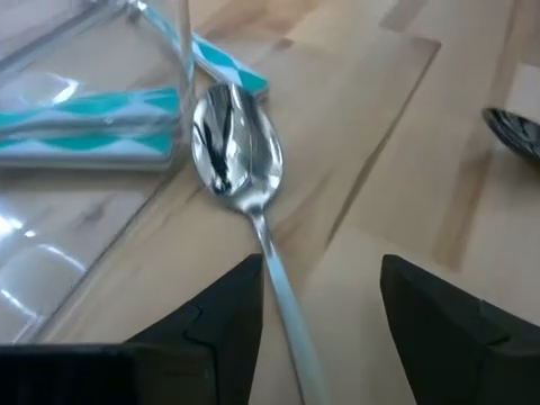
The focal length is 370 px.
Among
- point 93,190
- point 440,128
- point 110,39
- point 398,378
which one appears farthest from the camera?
point 110,39

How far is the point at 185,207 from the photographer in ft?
0.466

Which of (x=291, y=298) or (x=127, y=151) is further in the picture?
(x=127, y=151)

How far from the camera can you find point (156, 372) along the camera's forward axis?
0.039 metres

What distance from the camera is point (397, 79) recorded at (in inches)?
7.69

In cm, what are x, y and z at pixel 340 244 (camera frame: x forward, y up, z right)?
(12.9, -1.5, 2.5)

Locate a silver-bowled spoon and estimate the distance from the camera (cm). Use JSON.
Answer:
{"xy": [234, 142], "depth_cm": 14.4}

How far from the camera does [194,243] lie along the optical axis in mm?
132

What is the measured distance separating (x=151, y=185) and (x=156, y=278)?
0.043 meters

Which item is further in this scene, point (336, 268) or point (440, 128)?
point (440, 128)

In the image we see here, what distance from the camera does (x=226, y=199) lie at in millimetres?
140

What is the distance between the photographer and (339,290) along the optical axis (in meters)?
0.118

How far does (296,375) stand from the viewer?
4.03 inches

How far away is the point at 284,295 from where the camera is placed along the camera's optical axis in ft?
0.386

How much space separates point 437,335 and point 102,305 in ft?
0.323

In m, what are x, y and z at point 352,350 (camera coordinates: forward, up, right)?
(0.106, -0.044, 0.025)

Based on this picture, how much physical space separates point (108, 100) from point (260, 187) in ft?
0.239

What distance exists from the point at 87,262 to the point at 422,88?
0.176m
